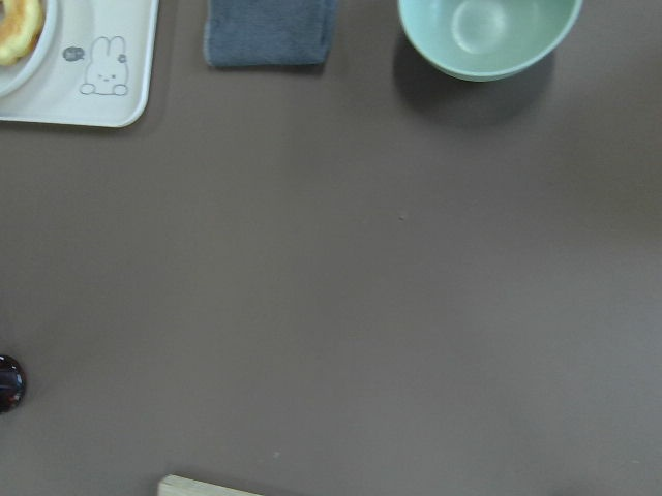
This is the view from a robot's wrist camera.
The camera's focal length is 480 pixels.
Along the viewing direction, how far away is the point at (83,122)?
51 cm

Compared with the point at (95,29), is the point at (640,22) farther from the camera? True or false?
False

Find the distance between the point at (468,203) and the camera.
41 cm

